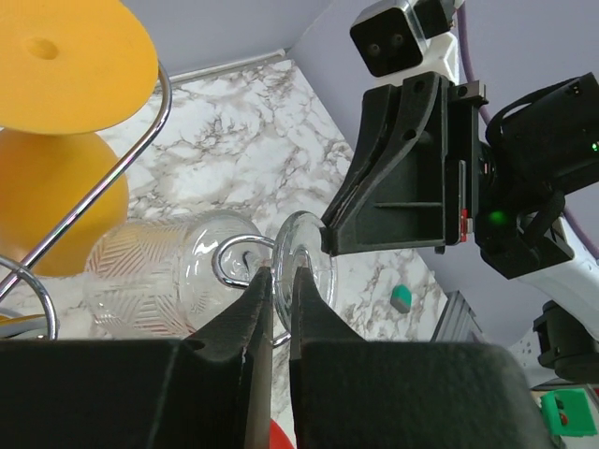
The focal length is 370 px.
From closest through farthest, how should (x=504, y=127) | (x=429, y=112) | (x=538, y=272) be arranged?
(x=429, y=112) < (x=504, y=127) < (x=538, y=272)

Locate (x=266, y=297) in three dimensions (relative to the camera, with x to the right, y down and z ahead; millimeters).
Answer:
(-11, 21, 111)

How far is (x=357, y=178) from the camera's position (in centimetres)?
20.3

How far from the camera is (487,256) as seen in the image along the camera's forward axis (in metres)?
0.307

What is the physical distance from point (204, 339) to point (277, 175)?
62.3cm

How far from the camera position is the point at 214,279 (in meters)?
0.161

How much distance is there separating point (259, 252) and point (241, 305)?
6.9 centimetres

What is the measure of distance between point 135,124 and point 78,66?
1.413ft

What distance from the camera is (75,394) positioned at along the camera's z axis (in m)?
0.031

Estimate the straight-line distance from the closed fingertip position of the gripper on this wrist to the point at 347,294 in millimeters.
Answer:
568

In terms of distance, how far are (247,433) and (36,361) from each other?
0.051m

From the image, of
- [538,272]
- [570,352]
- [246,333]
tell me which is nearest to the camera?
[246,333]

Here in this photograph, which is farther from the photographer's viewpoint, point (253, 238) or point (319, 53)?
point (319, 53)

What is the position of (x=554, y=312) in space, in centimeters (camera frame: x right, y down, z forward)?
(32.7, 10.9, 47.1)

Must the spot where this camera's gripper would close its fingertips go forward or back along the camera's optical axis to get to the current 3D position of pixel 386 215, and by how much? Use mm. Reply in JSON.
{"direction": "forward", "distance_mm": 54}

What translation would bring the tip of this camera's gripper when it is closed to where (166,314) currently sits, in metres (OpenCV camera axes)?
(-0.054, 0.019, 0.013)

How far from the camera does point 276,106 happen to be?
0.758m

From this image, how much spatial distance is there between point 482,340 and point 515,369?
3.567ft

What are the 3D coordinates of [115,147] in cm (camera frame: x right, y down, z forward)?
(-25.6, -11.2, 49.8)

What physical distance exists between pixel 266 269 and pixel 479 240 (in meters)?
0.229

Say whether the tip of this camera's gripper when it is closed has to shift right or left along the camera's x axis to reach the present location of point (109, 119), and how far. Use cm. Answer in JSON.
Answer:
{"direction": "left", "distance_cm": 6.8}

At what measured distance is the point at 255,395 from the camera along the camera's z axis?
0.082 m

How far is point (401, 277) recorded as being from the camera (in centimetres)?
83.6

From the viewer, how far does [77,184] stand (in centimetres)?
19.1

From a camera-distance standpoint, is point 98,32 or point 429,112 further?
point 429,112

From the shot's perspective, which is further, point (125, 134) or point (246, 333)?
point (125, 134)

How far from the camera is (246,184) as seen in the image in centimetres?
62.8
